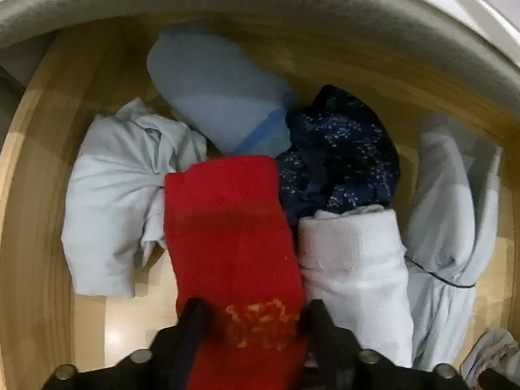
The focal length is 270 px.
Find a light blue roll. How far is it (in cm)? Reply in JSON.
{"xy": [215, 102], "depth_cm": 13.0}
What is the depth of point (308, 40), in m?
0.163
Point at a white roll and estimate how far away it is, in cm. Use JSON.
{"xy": [355, 263], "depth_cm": 12.0}
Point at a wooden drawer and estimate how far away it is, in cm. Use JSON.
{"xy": [36, 237], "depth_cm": 11.0}
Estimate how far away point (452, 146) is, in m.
0.105
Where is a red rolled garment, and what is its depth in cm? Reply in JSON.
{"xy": [233, 246], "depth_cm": 11.1}
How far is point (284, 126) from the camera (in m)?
0.139
